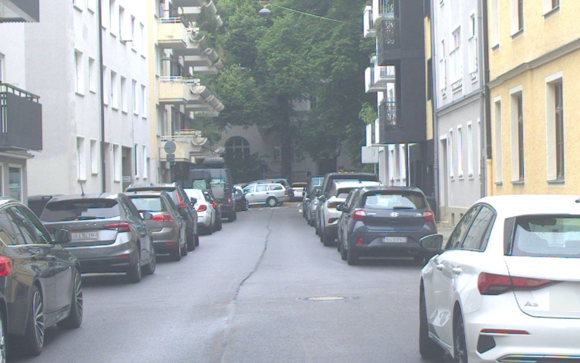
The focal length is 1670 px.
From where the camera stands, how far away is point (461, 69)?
2052 inches

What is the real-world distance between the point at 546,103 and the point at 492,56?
9.36m

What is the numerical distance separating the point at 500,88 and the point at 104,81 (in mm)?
18898

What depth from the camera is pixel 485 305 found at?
11348mm

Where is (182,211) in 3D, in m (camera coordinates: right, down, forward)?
(-2.19, 0.61, 34.11)

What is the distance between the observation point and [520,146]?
39363 millimetres

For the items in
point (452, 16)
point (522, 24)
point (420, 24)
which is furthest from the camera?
point (420, 24)

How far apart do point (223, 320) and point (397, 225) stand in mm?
13555

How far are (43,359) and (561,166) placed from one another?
67.8ft

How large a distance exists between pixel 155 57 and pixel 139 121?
720 centimetres

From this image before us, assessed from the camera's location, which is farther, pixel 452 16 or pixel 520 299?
pixel 452 16

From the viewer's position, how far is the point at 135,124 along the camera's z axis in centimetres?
6639

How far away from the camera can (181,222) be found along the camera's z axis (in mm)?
33929

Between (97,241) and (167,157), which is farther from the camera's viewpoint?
(167,157)

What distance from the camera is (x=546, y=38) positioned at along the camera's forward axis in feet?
117

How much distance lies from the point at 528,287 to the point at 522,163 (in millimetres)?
28510

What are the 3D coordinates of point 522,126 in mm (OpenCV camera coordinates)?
(5402, -1279, 38894)

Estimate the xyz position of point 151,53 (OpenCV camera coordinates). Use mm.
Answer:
(-6083, -5566, 73376)

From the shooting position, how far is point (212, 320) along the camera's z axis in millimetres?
17950

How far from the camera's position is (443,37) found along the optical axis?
58.1 meters

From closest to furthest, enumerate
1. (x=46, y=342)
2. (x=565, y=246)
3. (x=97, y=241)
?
(x=565, y=246)
(x=46, y=342)
(x=97, y=241)

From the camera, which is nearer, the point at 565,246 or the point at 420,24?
the point at 565,246

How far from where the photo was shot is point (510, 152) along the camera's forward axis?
41.4 m
